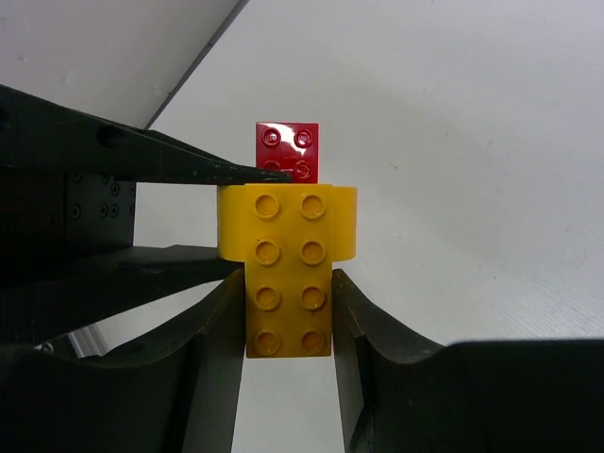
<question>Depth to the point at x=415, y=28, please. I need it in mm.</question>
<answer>446mm</answer>
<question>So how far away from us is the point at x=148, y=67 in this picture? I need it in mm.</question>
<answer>646mm</answer>
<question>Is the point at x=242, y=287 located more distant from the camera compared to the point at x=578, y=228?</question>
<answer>no</answer>
